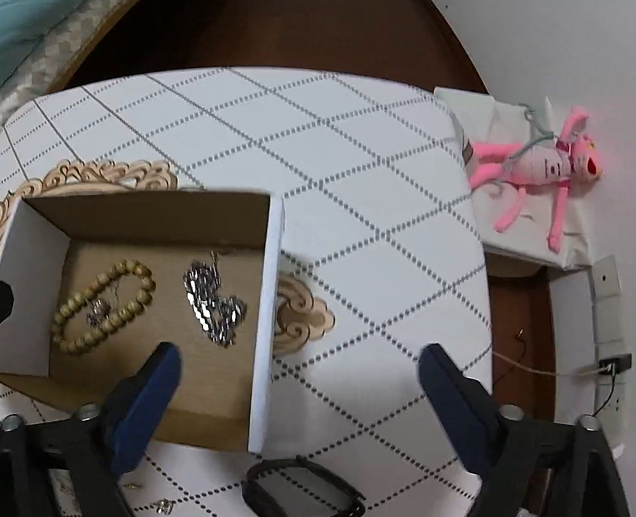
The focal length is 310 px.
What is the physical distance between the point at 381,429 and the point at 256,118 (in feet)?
0.861

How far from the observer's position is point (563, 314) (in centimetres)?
57.3

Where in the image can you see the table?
(352, 158)

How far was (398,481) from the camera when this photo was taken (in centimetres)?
16.8

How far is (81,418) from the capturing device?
0.191ft

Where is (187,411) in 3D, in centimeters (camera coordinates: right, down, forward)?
(-8.1, 9.8, 16.9)

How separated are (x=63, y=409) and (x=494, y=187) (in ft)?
2.401

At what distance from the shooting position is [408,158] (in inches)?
9.96

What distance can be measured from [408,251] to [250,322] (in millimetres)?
122

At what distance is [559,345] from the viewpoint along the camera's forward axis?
0.571m

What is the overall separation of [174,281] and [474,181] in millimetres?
557

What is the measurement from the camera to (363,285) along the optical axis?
212 millimetres

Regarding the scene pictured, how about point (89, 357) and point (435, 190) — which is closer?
point (89, 357)

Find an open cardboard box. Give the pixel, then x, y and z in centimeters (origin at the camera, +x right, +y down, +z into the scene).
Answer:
[268, 300], at (-2.1, 1.8, 13.0)

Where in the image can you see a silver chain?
(212, 303)

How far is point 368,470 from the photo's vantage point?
6.69 inches

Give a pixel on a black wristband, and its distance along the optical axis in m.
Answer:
(301, 494), 0.161 m

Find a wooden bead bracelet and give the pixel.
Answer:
[134,306]

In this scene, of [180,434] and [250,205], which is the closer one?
[180,434]

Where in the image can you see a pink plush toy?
(541, 168)

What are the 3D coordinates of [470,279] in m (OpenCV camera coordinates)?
(0.118, 0.016, 0.221)

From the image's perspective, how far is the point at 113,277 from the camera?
18.7 centimetres

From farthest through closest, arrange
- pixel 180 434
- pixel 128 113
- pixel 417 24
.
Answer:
pixel 417 24, pixel 128 113, pixel 180 434
